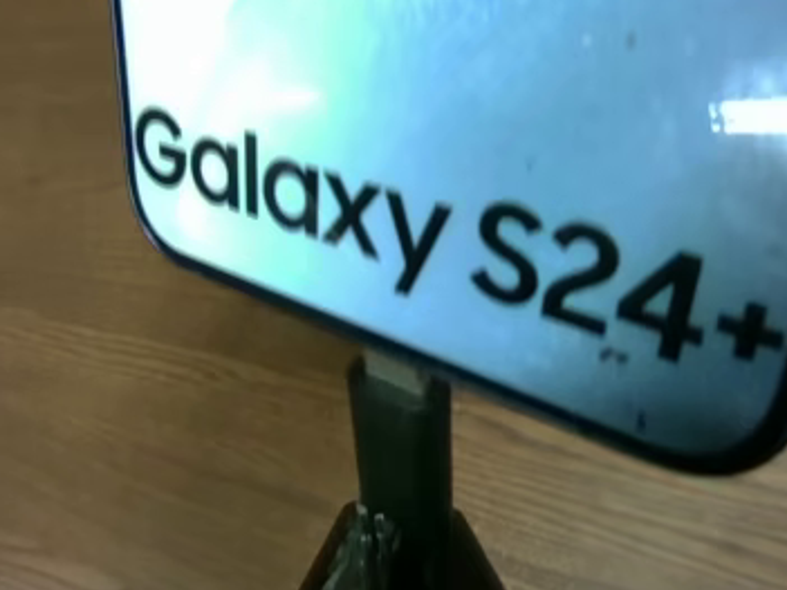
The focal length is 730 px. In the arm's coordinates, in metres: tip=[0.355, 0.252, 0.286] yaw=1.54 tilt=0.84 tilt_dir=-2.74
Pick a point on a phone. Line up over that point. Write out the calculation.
Phone: at (516, 99)
Where the gripper would land: (681, 525)
Offset right in the picture ≈ 0.027 m, ignoring height (the point only appears left of the landing spot because of the viewpoint)
Offset up in the picture ≈ 0.035 m
Picture right, in the arm's axes = (cos(yaw), sin(yaw)) = (cos(1.54), sin(1.54)) = (0.031, 1.000)
Picture up, in the arm's axes = (-sin(yaw), cos(yaw)) = (-1.000, 0.031)
Move = offset right × picture right + offset up × picture up = 0.027 × (0.031, 1.000) + 0.035 × (-1.000, 0.031) = (-0.034, 0.028) m
Target = tip + move = (0.355, 0.252) + (-0.034, 0.028) = (0.321, 0.280) m
Distance to move = √((-0.034)² + 0.028²) = 0.044 m
Lined up before moving (within 0.02 m)? 0.044 ≥ 0.02, so no
